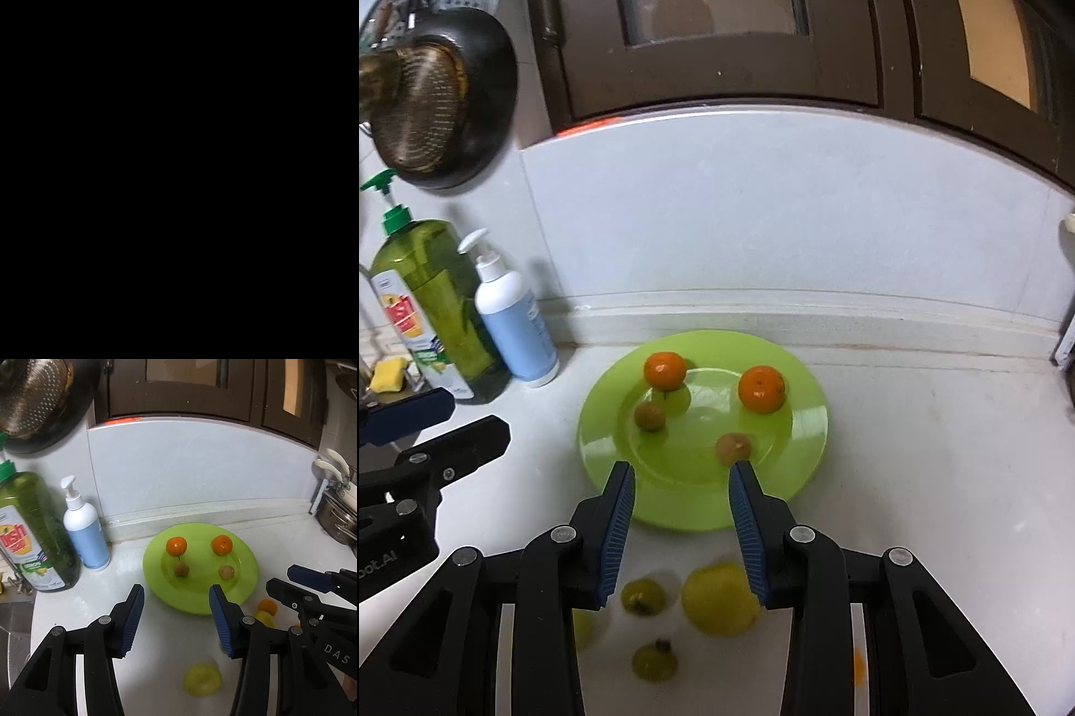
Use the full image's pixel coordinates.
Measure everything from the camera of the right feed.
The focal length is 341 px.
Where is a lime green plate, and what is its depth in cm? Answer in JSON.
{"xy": [810, 457], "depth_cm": 24.9}
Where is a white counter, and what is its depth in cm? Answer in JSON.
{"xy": [925, 496], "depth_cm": 21.9}
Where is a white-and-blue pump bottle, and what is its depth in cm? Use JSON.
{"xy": [517, 331], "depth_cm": 31.6}
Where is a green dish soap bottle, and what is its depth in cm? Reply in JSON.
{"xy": [429, 298], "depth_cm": 26.3}
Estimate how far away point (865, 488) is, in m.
0.238
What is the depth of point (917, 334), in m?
0.325
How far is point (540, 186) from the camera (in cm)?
29.0
